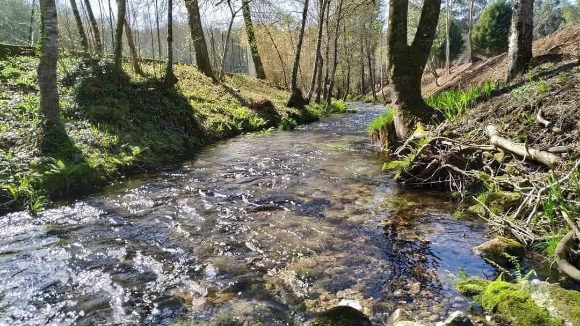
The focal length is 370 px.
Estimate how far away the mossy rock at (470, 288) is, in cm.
301.2
